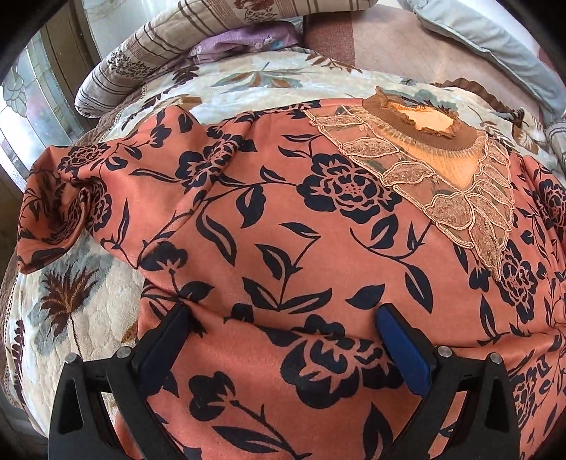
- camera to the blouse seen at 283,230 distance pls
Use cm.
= 13.0
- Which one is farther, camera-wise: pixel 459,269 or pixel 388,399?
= pixel 459,269
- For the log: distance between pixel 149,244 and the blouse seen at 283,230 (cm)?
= 8.4
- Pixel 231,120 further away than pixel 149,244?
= yes
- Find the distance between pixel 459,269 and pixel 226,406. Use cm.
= 15.6
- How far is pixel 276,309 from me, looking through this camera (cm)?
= 10.6
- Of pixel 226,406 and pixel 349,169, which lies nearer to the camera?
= pixel 226,406
